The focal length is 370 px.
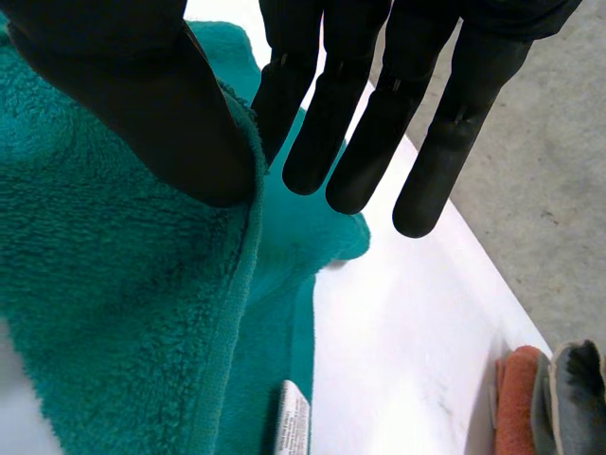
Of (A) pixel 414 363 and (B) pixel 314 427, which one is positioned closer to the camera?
(B) pixel 314 427

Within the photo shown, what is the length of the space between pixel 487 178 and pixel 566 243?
150 mm

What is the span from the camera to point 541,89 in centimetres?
50.5

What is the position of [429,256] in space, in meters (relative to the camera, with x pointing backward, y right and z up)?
(-0.419, 0.146, -0.036)

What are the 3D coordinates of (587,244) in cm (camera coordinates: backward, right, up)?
(-54.5, 42.5, -2.9)

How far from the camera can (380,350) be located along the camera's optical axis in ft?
0.909

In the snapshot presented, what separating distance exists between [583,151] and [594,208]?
0.085m

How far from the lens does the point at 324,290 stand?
0.264 meters

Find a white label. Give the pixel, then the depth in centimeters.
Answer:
[292, 418], 17.5 centimeters

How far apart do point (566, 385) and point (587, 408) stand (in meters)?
0.019

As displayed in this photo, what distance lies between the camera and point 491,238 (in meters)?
0.611

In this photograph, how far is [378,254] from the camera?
1.107ft

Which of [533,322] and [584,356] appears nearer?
[584,356]

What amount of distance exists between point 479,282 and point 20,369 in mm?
510

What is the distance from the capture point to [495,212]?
595 mm

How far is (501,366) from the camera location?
15.92 inches

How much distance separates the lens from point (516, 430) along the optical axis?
291 mm

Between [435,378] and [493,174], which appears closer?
[435,378]
